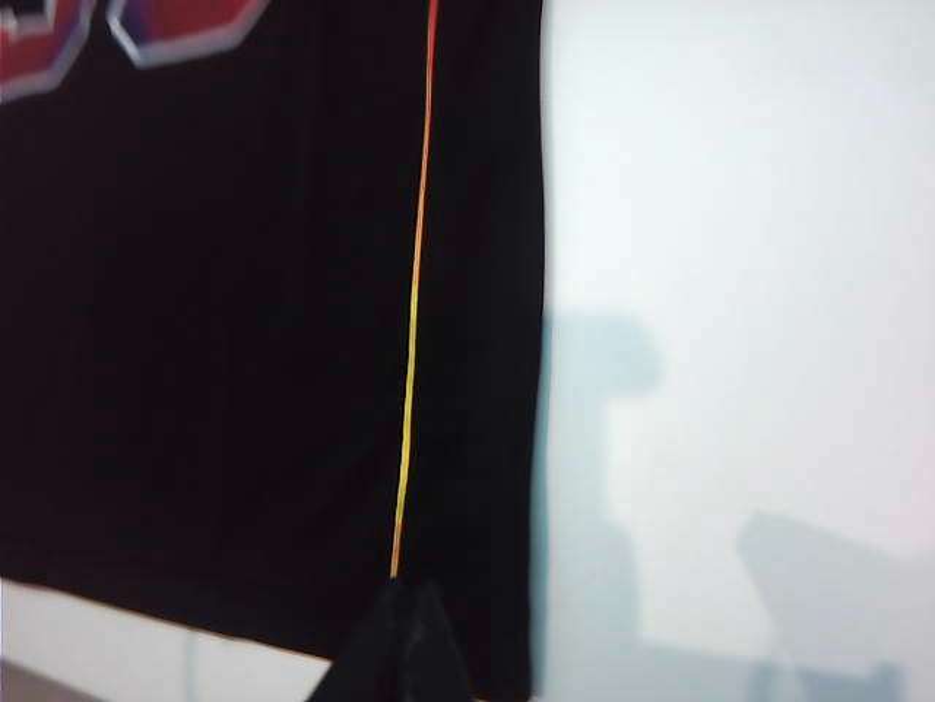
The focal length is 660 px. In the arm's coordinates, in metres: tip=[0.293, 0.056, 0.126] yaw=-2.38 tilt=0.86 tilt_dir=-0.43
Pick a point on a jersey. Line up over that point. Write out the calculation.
Jersey: pixel (221, 323)
Where the gripper would land: (587, 561)
Gap right in the picture ≈ -0.138 m
Gap up in the picture ≈ 0.079 m
Picture right, in the arm's axes = (cos(yaw), sin(yaw)) = (cos(-2.38), sin(-2.38)) = (-0.724, -0.690)
Picture up, in the arm's axes = (-sin(yaw), cos(yaw)) = (0.690, -0.724)
Move = gap right × picture right + gap up × picture up = -0.138 × (-0.724, -0.690) + 0.079 × (0.690, -0.724) = (0.154, 0.038) m
Target = tip + move = (0.293, 0.056) + (0.154, 0.038) = (0.447, 0.094) m
Distance to move = √(0.154² + 0.038²) = 0.159 m
Lined up already (within 0.02 m)? 0.159 ≥ 0.02, so no
